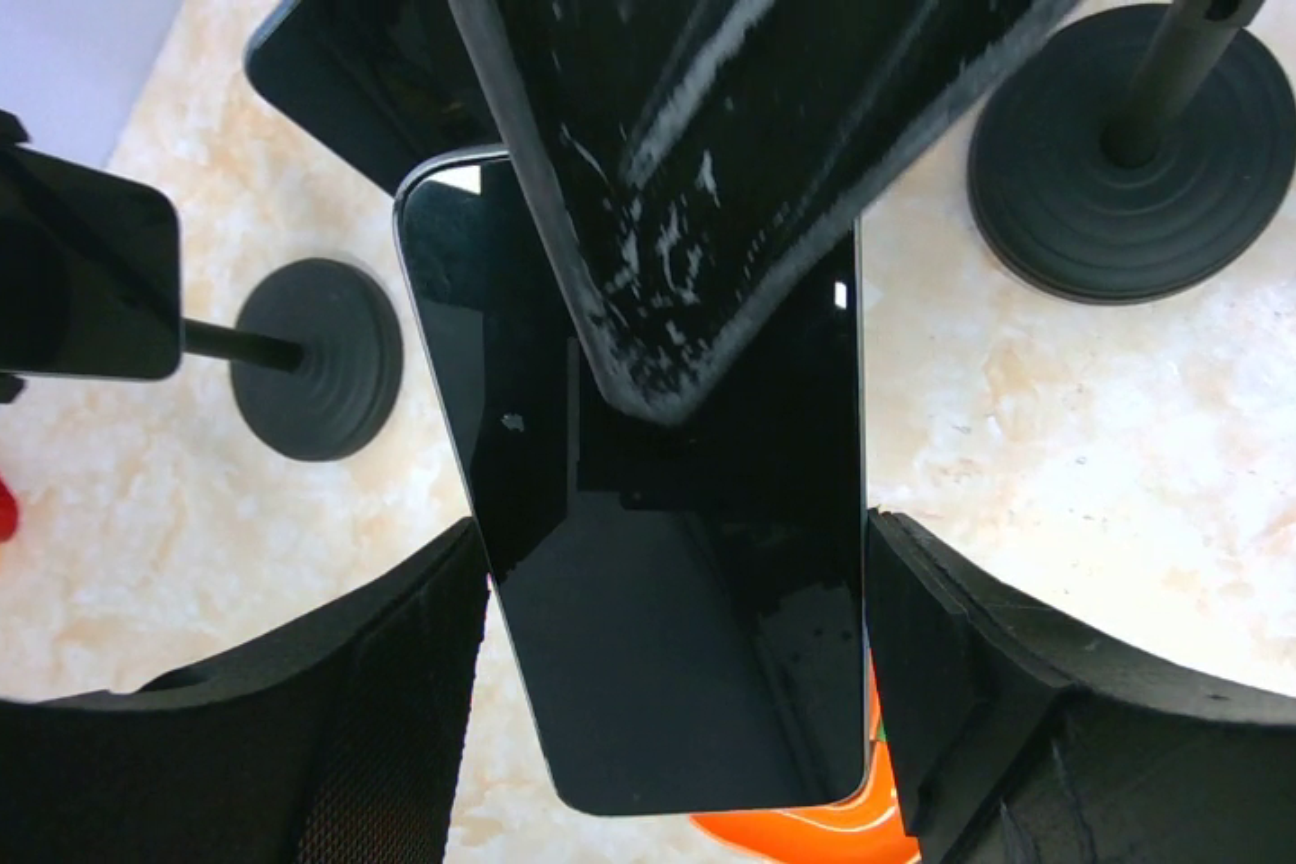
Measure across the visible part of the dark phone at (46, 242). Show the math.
Physical size ≈ 7.0 cm
Endpoints: (39, 373), (51, 158)
Size in the image = √((51 - 39)² + (373 - 158)²) = 215 px
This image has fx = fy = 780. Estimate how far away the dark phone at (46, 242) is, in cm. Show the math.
Distance from the camera = focal length × physical size / size in the image = 780 × 7.0 / 215 = 25.4 cm
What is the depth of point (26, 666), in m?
0.524
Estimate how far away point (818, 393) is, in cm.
12.8
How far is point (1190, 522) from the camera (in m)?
0.295
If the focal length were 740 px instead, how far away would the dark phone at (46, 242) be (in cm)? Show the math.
Distance from the camera = focal length × physical size / size in the image = 740 × 7.0 / 215 = 24.1 cm
